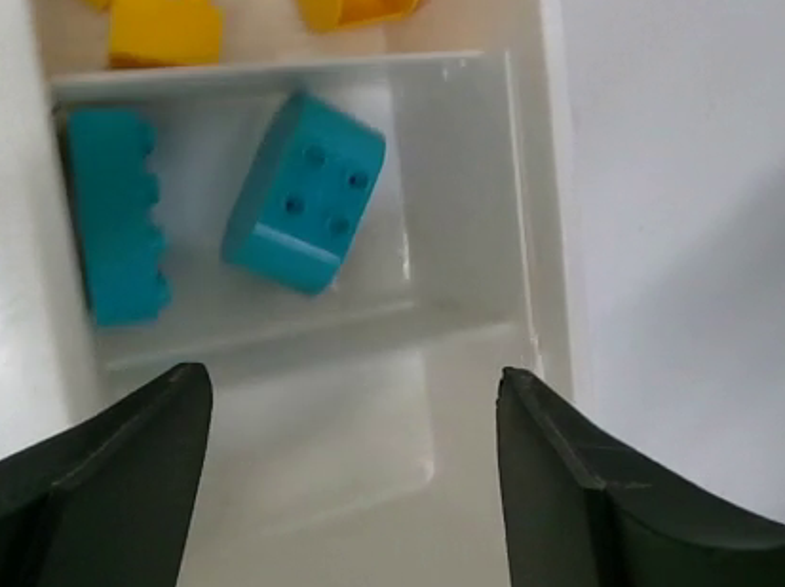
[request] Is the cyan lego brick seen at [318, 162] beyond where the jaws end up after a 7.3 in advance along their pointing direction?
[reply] No.
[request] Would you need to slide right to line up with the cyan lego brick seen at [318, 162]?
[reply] No.
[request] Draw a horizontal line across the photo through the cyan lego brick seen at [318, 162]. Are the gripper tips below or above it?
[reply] Below.
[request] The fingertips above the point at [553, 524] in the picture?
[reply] Yes.
